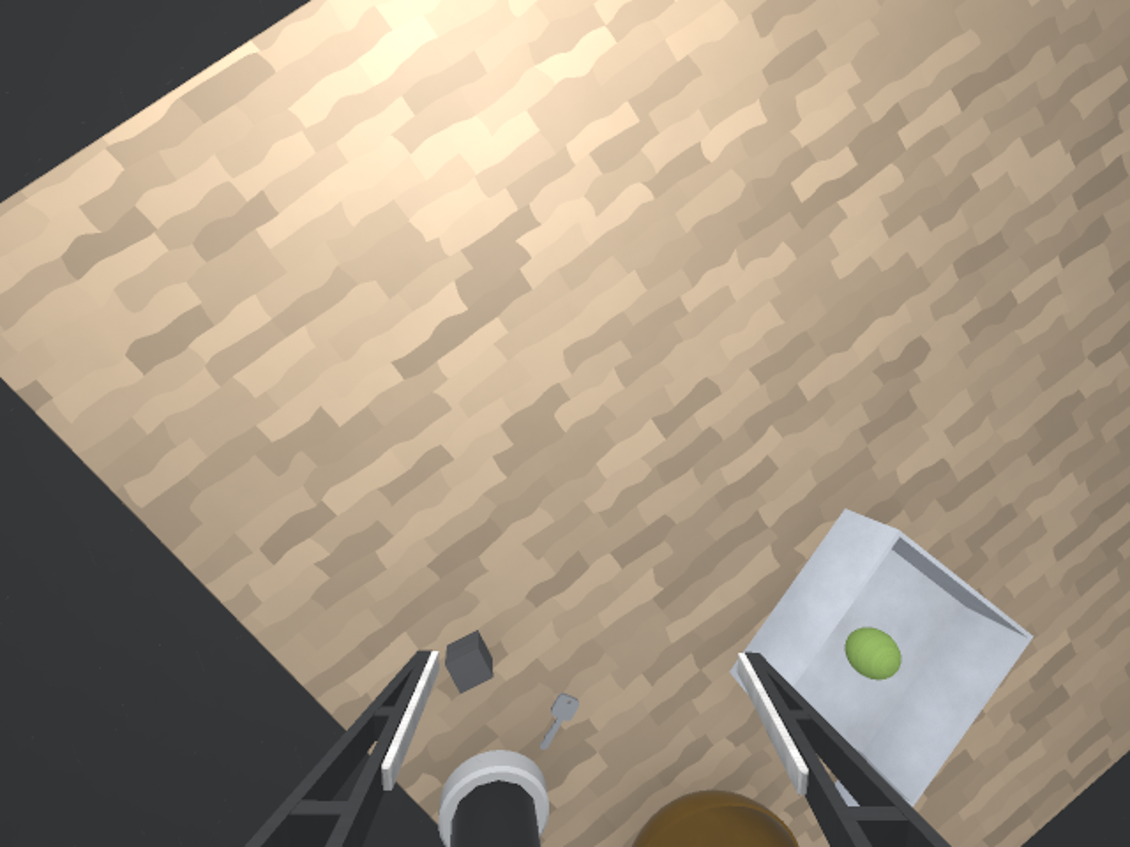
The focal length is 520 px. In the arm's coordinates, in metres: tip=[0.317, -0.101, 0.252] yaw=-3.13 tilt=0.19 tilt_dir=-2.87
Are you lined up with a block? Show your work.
Block: pixel (468, 662)
Going straight down, the gripper lands at: (516, 471)
Gap right in the picture ≈ -0.040 m
Gap up in the picture ≈ -0.141 m
Picture right, in the arm's axes = (cos(yaw), sin(yaw)) = (cos(-3.13), sin(-3.13)) = (-1.000, -0.012)
Picture up, in the arm's axes = (-sin(yaw), cos(yaw)) = (0.012, -1.000)
Move = gap right * picture right + gap up * picture up = -0.040 * (-1.000, -0.012) + (-0.141) * (0.012, -1.000) = (0.038, 0.141) m
Target = tip + move = (0.317, -0.101) + (0.038, 0.141) = (0.355, 0.040) m
Distance to move = sqrt(0.038^2 + 0.141^2) = 0.146 m
Lined up (within 0.02 m)? 0.146 >= 0.02, so no
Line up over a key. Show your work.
Key: pixel (560, 713)
Going straight down, the gripper lands at: (516, 471)
Gap right in the picture ≈ 0.035 m
Gap up in the picture ≈ -0.209 m
Picture right, in the arm's axes = (cos(yaw), sin(yaw)) = (cos(-3.13), sin(-3.13)) = (-1.000, -0.012)
Picture up, in the arm's axes = (-sin(yaw), cos(yaw)) = (0.012, -1.000)
Move = gap right * picture right + gap up * picture up = 0.035 * (-1.000, -0.012) + (-0.209) * (0.012, -1.000) = (-0.038, 0.209) m
Target = tip + move = (0.317, -0.101) + (-0.038, 0.209) = (0.279, 0.108) m
Distance to move = sqrt((-0.038)^2 + 0.209^2) = 0.212 m
Lined up to begin with (within 0.02 m)? 0.212 >= 0.02, so no
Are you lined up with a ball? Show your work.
Ball: pixel (873, 653)
Going straight down, the gripper lands at: (516, 471)
Gap right in the picture ≈ 0.298 m
Gap up in the picture ≈ -0.162 m
Picture right, in the arm's axes = (cos(yaw), sin(yaw)) = (cos(-3.13), sin(-3.13)) = (-1.000, -0.012)
Picture up, in the arm's axes = (-sin(yaw), cos(yaw)) = (0.012, -1.000)
Move = gap right * picture right + gap up * picture up = 0.298 * (-1.000, -0.012) + (-0.162) * (0.012, -1.000) = (-0.300, 0.158) m
Target = tip + move = (0.317, -0.101) + (-0.300, 0.158) = (0.017, 0.057) m
Distance to move = sqrt((-0.300)^2 + 0.158^2) = 0.339 m
Lined up (within 0.02 m)? 0.339 >= 0.02, so no
